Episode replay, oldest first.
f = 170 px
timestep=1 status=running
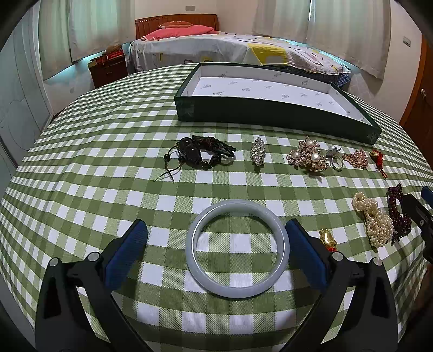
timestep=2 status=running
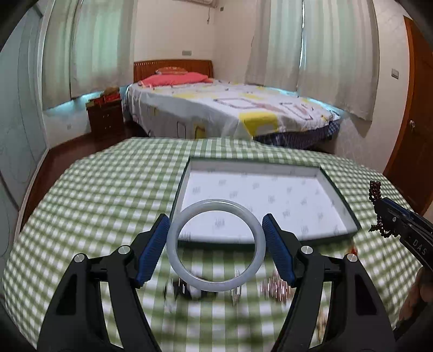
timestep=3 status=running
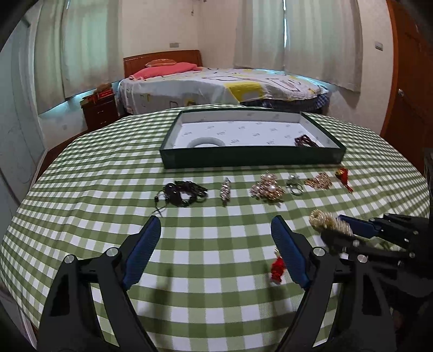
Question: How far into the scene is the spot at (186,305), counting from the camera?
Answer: Around 105 mm.

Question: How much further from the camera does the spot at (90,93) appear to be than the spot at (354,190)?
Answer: by 1341 mm

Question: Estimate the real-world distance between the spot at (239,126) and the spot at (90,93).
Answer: It's about 2296 mm.

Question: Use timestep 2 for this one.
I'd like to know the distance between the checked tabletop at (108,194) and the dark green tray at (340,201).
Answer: Straight line: 488 mm.

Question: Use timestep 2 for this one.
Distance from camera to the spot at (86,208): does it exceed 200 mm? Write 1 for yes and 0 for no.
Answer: 1

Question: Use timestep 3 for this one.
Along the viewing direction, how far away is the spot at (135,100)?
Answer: 1355 mm, roughly.

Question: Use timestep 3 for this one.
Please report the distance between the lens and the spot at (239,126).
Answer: Depth: 384 mm.

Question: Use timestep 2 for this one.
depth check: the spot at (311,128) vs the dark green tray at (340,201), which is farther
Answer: The spot at (311,128) is farther.

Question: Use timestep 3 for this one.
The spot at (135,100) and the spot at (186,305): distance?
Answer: roughly 1673 mm

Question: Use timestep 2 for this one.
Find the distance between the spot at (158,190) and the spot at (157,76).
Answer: About 2053 mm apart.

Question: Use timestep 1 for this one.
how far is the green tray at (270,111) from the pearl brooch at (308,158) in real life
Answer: The distance is about 74 mm.

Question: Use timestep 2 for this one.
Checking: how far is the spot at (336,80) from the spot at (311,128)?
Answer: Estimated: 810 mm.

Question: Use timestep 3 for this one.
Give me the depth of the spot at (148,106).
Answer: Close to 1163 mm.

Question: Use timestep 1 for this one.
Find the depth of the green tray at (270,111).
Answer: Close to 180 mm.

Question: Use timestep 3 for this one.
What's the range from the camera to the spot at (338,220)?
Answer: 141 mm, roughly.

